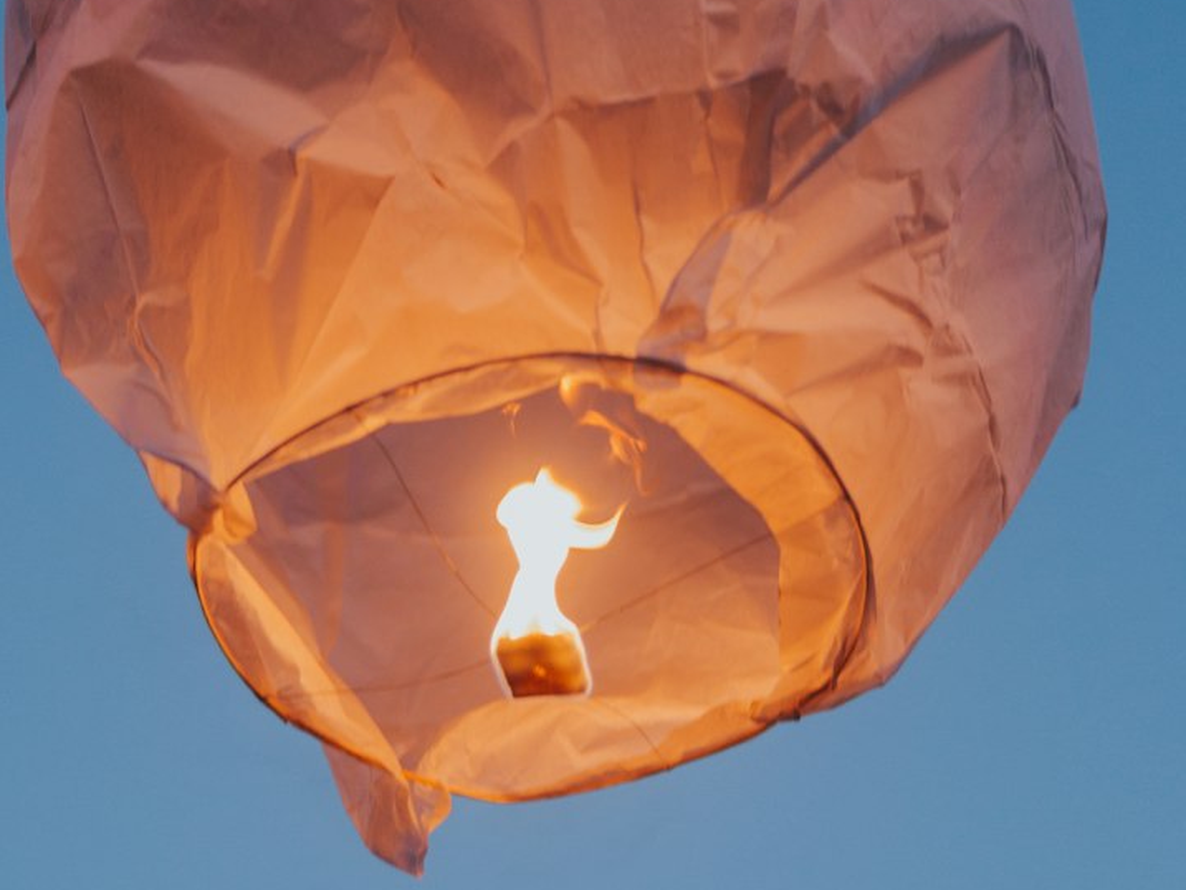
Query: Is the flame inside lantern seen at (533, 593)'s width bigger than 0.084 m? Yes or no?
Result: no
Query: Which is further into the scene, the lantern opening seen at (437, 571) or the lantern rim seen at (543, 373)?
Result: the lantern opening
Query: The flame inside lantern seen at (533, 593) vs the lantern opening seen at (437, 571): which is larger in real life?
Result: the lantern opening
